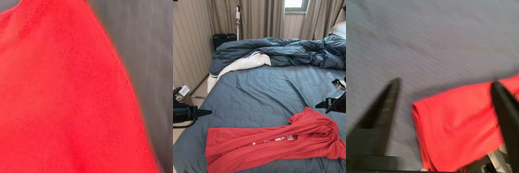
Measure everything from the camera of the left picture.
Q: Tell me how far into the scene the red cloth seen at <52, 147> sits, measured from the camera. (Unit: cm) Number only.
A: 20.9
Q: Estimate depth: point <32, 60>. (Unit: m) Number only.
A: 0.218
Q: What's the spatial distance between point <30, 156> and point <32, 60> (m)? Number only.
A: 0.056
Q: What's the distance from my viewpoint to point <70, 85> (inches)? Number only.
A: 8.3
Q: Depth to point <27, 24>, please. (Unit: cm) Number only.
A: 22.5
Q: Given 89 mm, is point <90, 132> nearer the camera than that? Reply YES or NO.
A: NO
